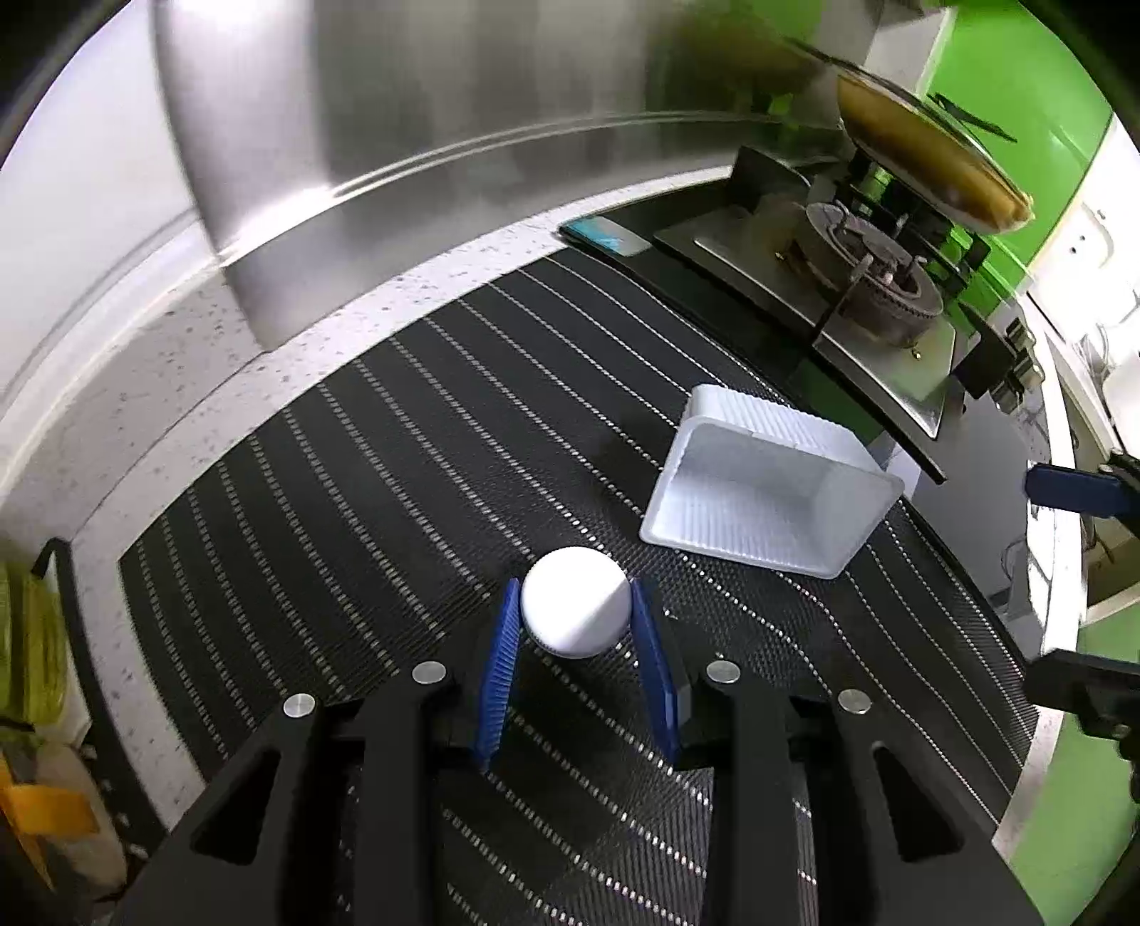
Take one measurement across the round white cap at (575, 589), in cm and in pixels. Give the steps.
Actual span: about 3.1 cm
Edges: (575, 547), (575, 657)
Span in the image = 657 - 547 = 110 px
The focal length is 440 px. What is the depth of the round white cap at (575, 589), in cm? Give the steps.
Distance from the camera = focal length * actual span / span in the image = 440 * 3.1 / 110 = 12.4 cm
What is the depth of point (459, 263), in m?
0.221
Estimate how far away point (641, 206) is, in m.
0.262
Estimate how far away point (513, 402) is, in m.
0.178
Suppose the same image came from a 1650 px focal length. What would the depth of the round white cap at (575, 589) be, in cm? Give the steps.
Distance from the camera = focal length * actual span / span in the image = 1650 * 3.1 / 110 = 46.5 cm
